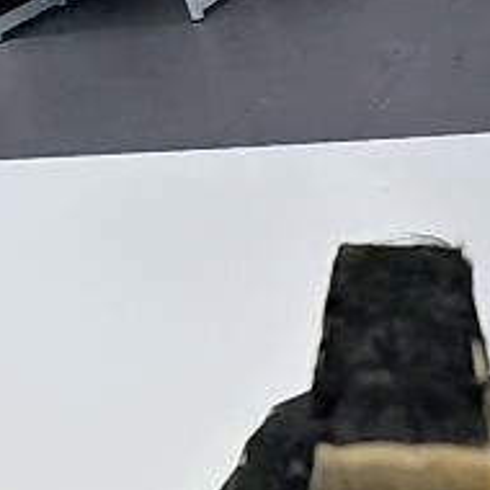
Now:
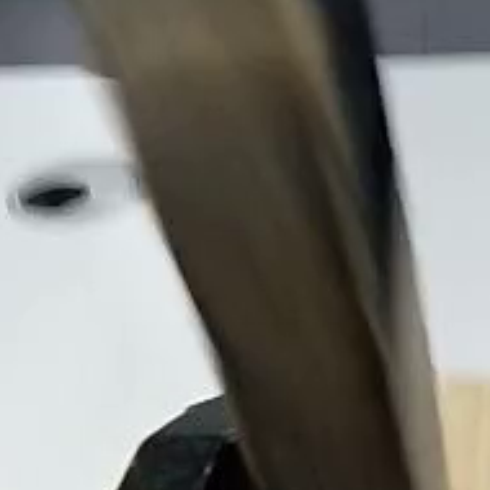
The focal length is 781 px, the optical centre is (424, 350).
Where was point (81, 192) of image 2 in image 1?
hidden
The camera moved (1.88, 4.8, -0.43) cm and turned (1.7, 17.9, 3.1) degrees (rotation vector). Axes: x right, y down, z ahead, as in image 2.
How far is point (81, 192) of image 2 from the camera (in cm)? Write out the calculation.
In image 1: hidden, so can't triangulate
Depth ≈ 34.0 cm
